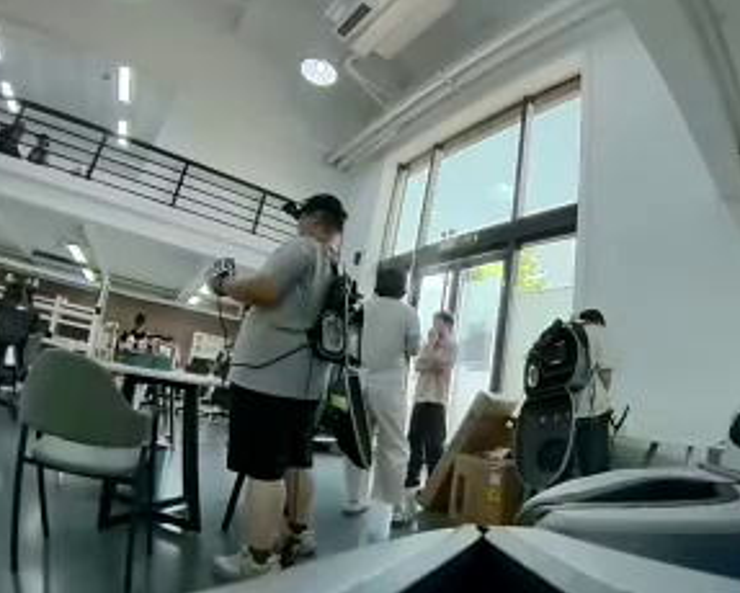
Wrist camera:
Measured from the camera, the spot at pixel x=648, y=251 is 2.297 meters away.
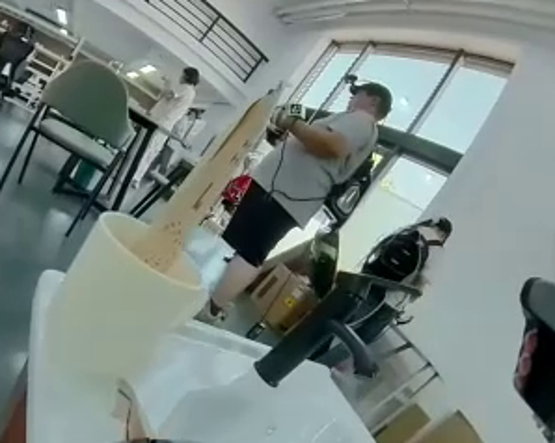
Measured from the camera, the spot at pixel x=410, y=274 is 1.778 meters away.
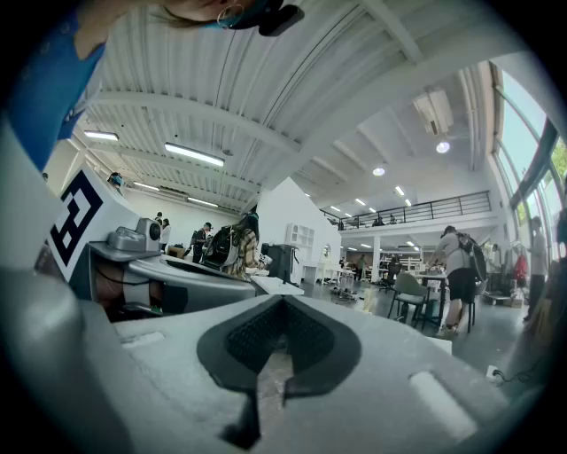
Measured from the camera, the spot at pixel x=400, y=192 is 6.429 meters away.
